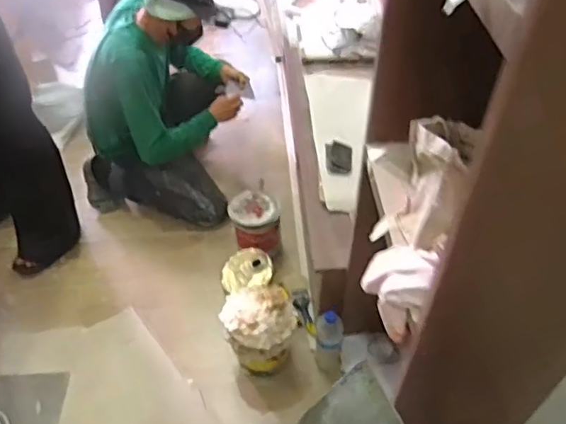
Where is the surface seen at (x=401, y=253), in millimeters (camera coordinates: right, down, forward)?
(195, 67, 845)

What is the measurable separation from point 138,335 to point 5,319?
0.414m

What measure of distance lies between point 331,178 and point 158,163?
625 mm

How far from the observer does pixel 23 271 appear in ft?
5.834

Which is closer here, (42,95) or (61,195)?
(61,195)

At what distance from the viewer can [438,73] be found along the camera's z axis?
81.6 cm

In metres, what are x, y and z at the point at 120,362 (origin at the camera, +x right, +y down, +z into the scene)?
(-0.466, 0.436, 1.575)

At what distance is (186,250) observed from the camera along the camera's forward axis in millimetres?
1859

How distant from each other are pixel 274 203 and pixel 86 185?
65.6 cm

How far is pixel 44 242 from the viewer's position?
1.812m

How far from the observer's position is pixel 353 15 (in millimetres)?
1919

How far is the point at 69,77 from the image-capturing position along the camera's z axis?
7.287 ft

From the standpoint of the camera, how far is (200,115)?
5.685 ft

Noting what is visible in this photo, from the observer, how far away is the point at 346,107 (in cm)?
201.4

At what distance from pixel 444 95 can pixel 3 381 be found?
1390mm

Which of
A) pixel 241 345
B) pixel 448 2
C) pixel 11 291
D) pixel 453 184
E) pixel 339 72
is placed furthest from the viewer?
pixel 339 72

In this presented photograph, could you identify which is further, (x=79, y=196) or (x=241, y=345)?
(x=79, y=196)

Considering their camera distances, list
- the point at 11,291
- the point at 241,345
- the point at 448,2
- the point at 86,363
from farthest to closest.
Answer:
the point at 11,291
the point at 86,363
the point at 241,345
the point at 448,2

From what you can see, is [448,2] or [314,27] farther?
[314,27]

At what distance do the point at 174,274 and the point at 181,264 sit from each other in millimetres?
44

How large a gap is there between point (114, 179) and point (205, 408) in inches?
33.30

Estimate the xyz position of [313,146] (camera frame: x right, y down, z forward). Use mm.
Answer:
(100, -208, 1672)

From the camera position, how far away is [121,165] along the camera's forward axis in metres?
1.849
